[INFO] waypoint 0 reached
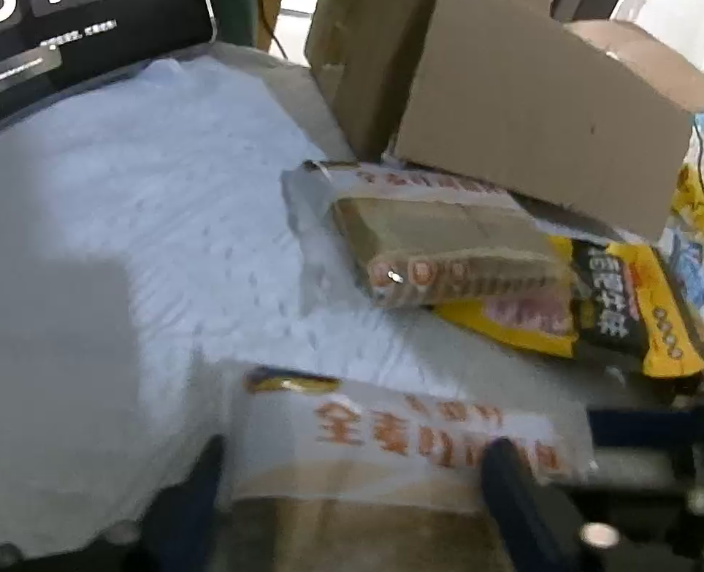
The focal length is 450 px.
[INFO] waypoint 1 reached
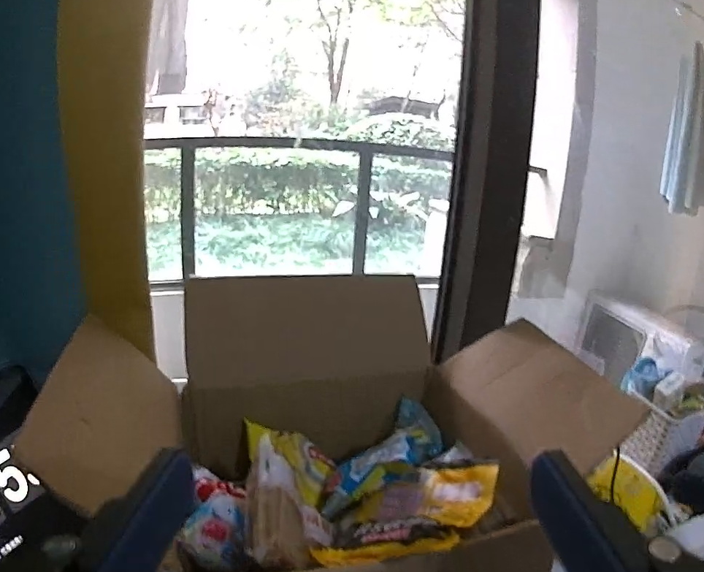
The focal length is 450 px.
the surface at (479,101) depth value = 46.4 cm
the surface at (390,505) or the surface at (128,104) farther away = the surface at (390,505)
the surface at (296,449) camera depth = 38.8 cm
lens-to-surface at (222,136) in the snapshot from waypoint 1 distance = 167.5 cm
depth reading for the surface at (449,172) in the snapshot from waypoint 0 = 23.2 cm
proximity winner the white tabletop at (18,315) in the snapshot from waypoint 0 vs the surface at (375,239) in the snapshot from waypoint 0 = the white tabletop at (18,315) in the snapshot from waypoint 0
